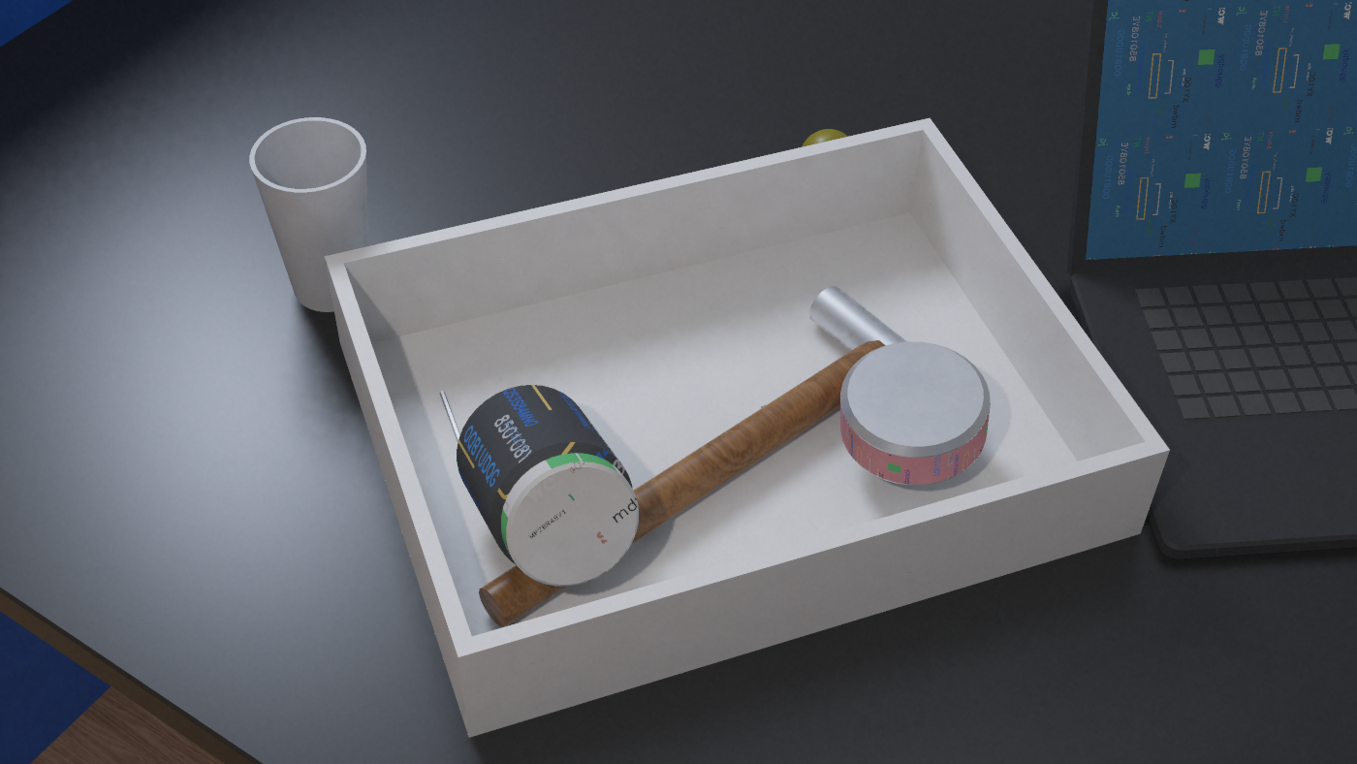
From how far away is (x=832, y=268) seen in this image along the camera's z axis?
1.144 m

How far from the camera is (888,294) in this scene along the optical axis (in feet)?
3.702

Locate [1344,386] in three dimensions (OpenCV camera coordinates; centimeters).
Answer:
(40.9, 0.3, 106.9)

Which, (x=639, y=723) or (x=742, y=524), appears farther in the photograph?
(x=742, y=524)

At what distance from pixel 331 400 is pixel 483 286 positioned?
117 millimetres

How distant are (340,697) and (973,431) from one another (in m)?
0.375

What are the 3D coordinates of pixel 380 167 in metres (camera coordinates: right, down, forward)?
(-0.207, -0.149, 1.208)

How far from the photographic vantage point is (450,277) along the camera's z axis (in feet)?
3.524

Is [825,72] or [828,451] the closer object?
[828,451]

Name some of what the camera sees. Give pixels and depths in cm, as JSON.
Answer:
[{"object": "can", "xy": [914, 413], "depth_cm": 98.3}, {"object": "cup", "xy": [313, 210], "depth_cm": 103.7}]

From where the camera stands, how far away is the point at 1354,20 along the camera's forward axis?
1076 millimetres

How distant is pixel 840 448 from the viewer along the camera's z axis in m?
1.039

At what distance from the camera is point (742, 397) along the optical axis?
3.495 ft

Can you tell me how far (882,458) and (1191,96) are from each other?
32.1 centimetres

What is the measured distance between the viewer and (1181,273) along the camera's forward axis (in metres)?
1.133

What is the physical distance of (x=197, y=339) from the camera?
1.094 m

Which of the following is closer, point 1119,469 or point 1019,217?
point 1119,469

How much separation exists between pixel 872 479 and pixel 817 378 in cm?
7.0
